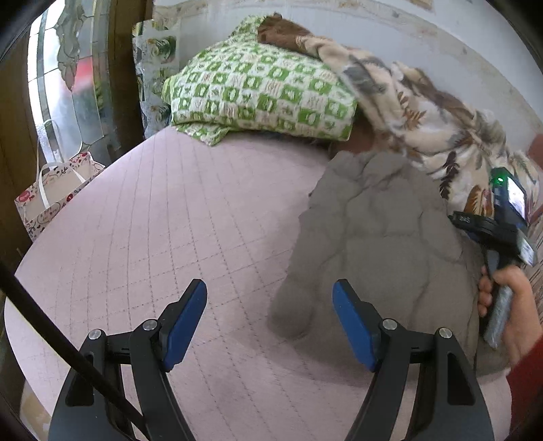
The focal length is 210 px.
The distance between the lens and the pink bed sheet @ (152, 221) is 30cm.
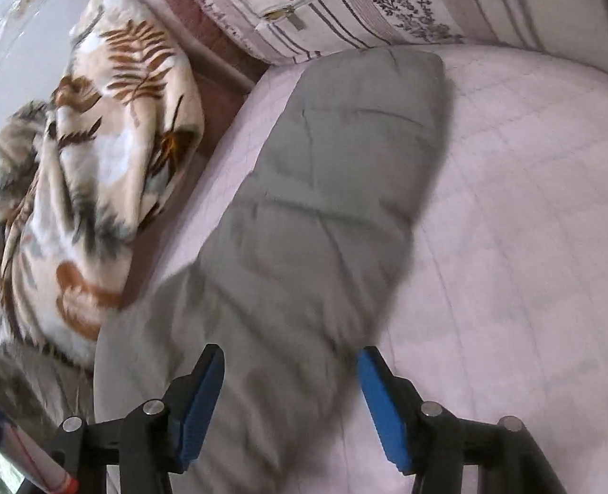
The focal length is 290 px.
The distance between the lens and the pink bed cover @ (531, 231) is 13cm.
